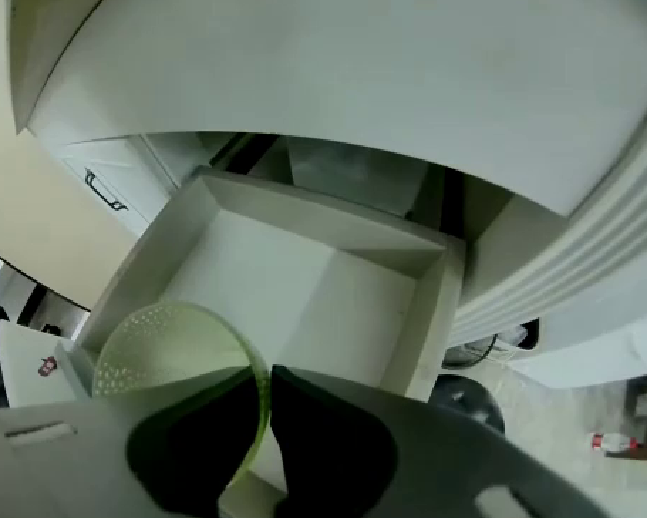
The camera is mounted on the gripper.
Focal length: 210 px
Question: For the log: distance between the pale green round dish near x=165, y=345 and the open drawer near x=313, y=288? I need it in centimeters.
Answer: Roughly 12.5 centimeters.

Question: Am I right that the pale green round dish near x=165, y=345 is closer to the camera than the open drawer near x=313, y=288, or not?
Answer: Yep.

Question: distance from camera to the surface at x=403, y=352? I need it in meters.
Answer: Maybe 0.147 meters.

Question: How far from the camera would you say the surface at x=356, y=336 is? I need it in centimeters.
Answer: The camera is 17.3 centimeters from the surface at x=356, y=336.

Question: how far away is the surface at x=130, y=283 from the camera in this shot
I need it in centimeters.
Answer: Estimated at 15.7 centimeters.

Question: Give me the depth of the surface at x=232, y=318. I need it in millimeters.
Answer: About 183 millimeters.

